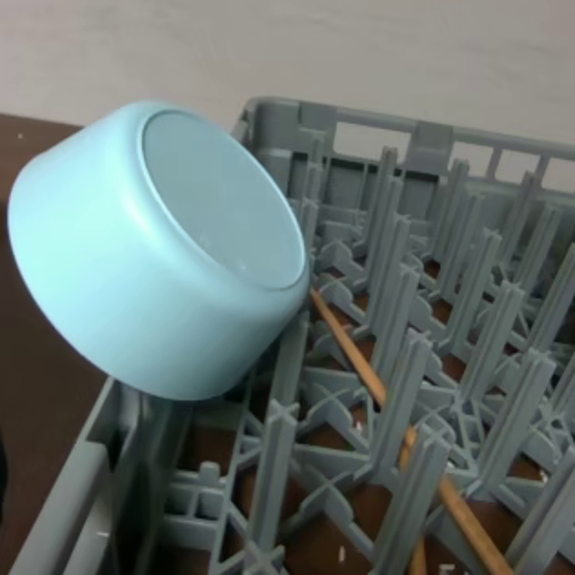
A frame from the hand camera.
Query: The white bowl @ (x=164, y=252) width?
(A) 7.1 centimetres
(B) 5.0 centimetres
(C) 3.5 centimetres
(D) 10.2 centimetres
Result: (D) 10.2 centimetres
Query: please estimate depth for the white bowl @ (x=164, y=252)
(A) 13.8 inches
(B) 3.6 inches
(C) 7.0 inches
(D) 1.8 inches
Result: (C) 7.0 inches
